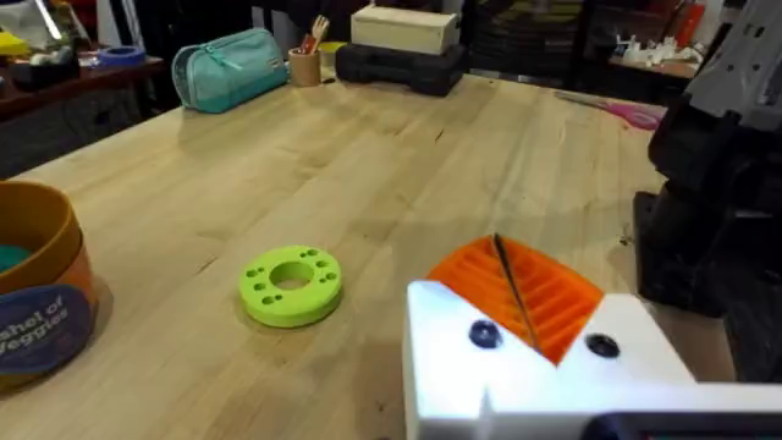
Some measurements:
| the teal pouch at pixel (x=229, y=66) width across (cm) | 11.2 |
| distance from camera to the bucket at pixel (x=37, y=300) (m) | 0.288 |
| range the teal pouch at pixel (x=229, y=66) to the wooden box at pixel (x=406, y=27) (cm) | 34.5 |
